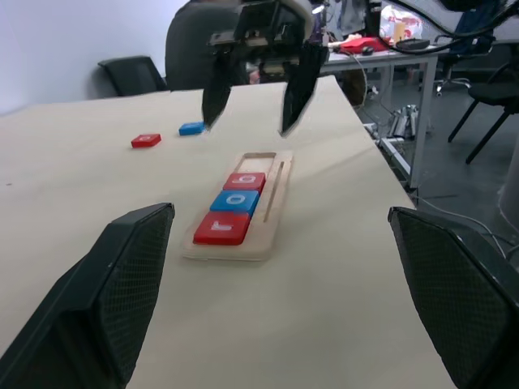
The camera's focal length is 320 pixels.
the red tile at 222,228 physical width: 3.2 centimetres
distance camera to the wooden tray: 29.5 centimetres
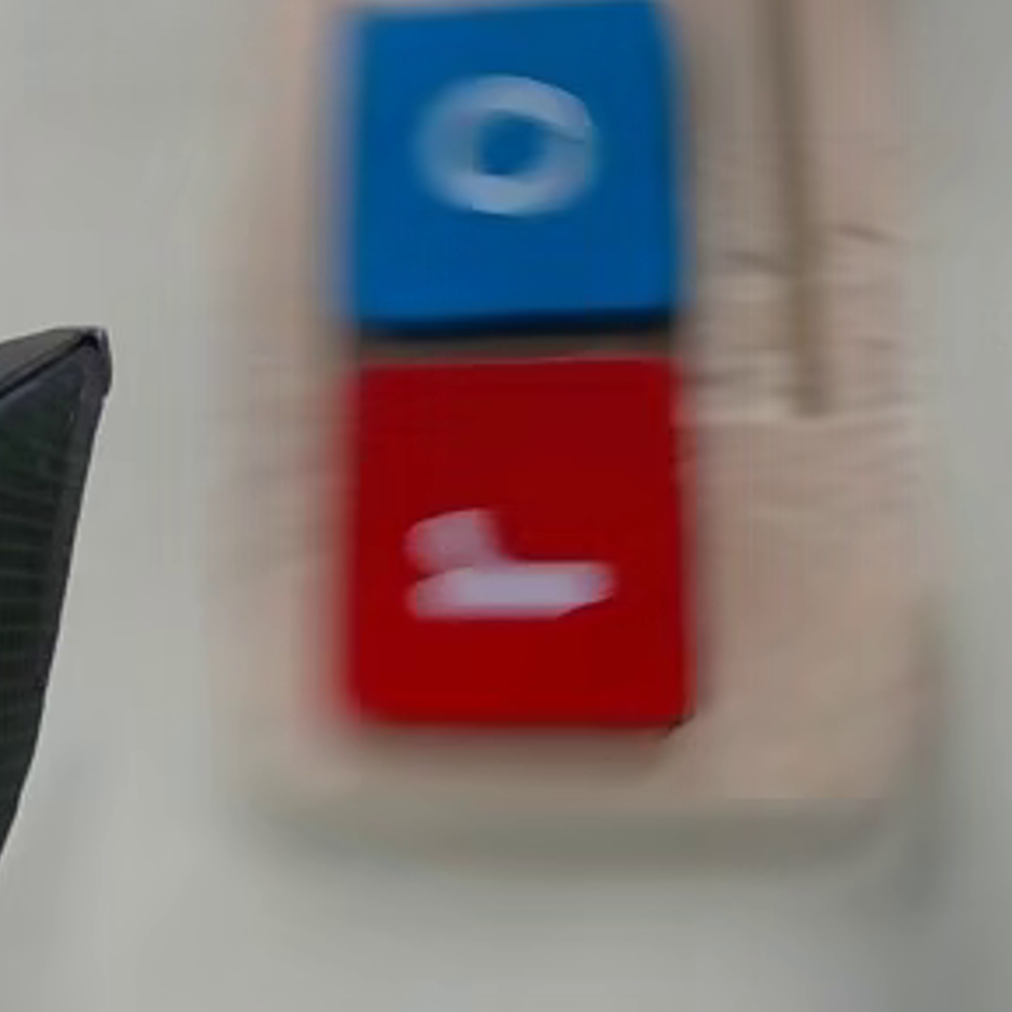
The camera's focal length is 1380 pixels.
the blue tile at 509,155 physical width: 3.4 centimetres
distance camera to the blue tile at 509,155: 14.3 centimetres
